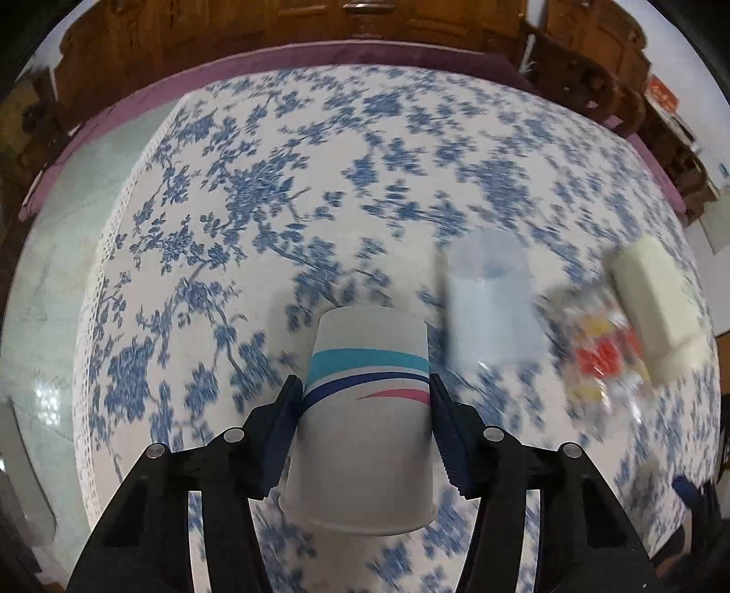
What's the distance from my viewpoint to the surface at (284,193)?
A) 5.3 centimeters B) 2.6 centimeters C) 22.0 centimeters D) 10.8 centimeters
C

The surface at (190,166) or the white paper cup at (365,420), farther from camera?
A) the surface at (190,166) B) the white paper cup at (365,420)
A

i need the depth for the surface at (530,276)
A) 42.3 centimeters B) 20.4 centimeters C) 29.4 centimeters D) 61.0 centimeters
B

please estimate depth for the surface at (542,292)
A) 67.5 centimeters B) 29.9 centimeters C) 19.9 centimeters D) 45.0 centimeters
C

Tell me the distance from the viewpoint to the surface at (242,328).
A) 18.0 centimeters B) 11.8 centimeters C) 27.4 centimeters D) 41.8 centimeters
A

In three-dimensional space, how far apart are the surface at (284,193) and the white paper cup at (365,420)?
A) 7.3 centimeters B) 33.2 centimeters C) 20.0 centimeters D) 12.1 centimeters
C

Is the surface at (165,211) or is the surface at (495,168) the farther one from the camera?
A) the surface at (495,168) B) the surface at (165,211)
A

In three-dimensional space, how far apart are the surface at (242,328) and the surface at (495,168)?
A) 28.2 centimeters B) 39.8 centimeters
A

